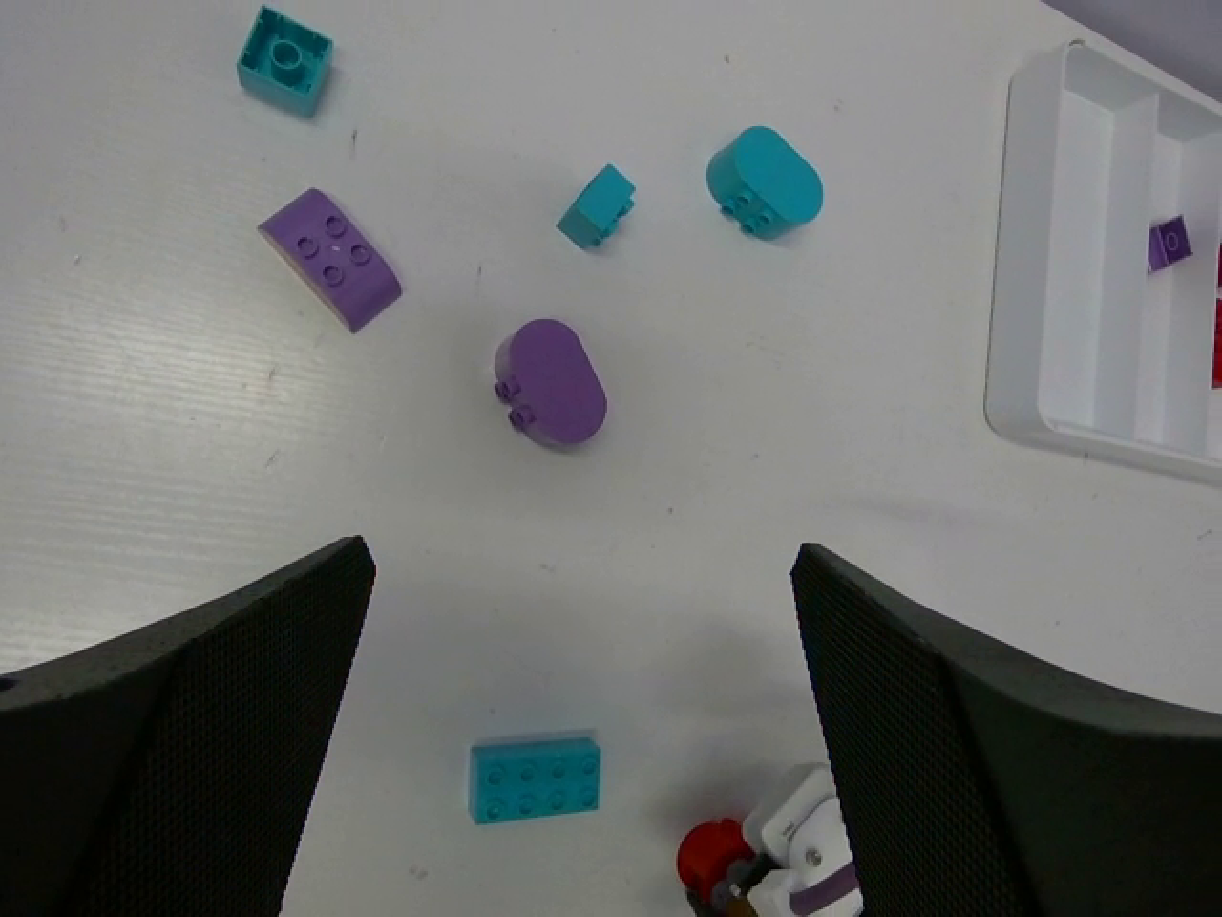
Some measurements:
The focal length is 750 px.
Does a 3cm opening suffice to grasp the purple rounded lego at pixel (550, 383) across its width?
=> No
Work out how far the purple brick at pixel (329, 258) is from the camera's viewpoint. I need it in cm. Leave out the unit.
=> 33.3
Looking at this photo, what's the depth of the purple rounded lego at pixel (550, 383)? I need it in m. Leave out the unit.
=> 0.358
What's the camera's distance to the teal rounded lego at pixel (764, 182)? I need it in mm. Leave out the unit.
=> 407
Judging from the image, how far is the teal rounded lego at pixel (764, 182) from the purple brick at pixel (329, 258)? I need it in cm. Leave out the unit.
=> 23.2
